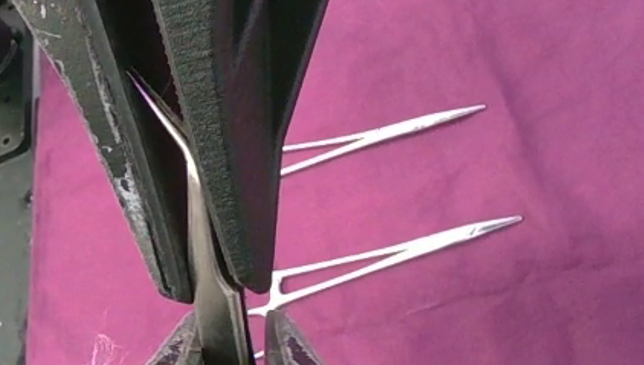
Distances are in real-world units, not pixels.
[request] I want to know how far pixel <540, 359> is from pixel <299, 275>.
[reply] A straight line from pixel <540, 359> to pixel <299, 275> would be 12.4 centimeters long.
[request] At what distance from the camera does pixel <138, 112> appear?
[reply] Pixel <138, 112> sits 10.0 centimeters from the camera.
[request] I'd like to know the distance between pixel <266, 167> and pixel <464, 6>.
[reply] The real-world distance between pixel <266, 167> and pixel <464, 6> is approximately 32.1 centimeters.
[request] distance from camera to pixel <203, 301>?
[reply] The camera's distance to pixel <203, 301> comes out to 11.2 centimeters.
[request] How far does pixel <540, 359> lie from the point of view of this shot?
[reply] The range from the camera to pixel <540, 359> is 29.7 centimeters.
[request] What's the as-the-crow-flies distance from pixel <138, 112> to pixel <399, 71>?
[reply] Straight-line distance, pixel <138, 112> to pixel <399, 71>: 30.7 centimeters.
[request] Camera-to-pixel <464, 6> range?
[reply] The z-distance from the camera to pixel <464, 6> is 40.1 centimeters.
